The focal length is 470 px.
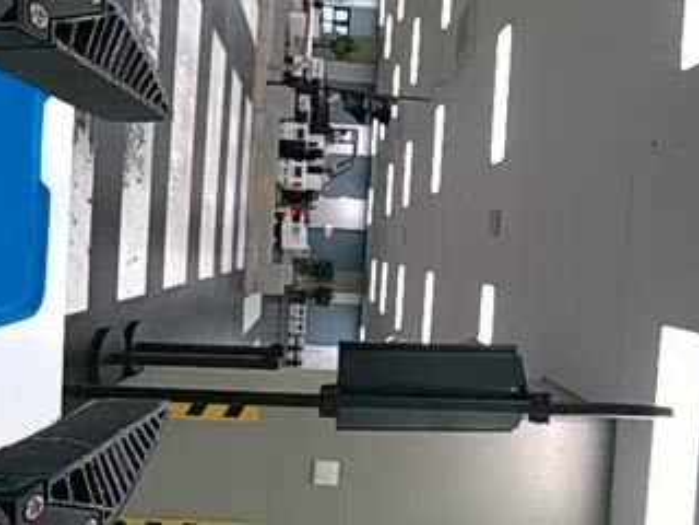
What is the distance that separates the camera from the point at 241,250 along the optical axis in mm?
5852

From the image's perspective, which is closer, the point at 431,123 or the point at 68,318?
the point at 68,318

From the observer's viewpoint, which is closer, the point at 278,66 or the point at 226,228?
the point at 226,228

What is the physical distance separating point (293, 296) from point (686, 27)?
7903mm

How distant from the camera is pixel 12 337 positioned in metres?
0.502

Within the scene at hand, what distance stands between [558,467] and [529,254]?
162.6cm

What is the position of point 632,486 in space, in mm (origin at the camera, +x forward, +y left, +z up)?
(2252, -1350, -1071)

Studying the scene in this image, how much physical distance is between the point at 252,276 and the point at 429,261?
236.1cm

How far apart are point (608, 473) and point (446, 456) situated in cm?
84.1

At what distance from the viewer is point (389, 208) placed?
8.469 m

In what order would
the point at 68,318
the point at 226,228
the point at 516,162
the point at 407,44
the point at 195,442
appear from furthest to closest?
the point at 407,44
the point at 226,228
the point at 516,162
the point at 195,442
the point at 68,318

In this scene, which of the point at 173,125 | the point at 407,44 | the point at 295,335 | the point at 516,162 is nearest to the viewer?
the point at 173,125

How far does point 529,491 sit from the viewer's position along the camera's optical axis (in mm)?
2374

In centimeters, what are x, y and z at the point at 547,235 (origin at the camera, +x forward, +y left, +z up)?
(331.4, -138.4, 19.2)

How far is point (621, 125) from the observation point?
2544 mm

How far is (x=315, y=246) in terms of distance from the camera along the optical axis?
966.2 centimetres

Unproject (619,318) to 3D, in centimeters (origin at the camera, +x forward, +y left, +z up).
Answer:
(248.6, -141.9, -29.3)

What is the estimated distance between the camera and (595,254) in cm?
272.1

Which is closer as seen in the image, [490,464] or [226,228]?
[490,464]

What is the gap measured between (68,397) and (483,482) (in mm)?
1911

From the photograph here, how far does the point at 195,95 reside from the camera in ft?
11.851

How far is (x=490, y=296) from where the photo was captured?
4263 mm

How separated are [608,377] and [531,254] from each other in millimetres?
1193
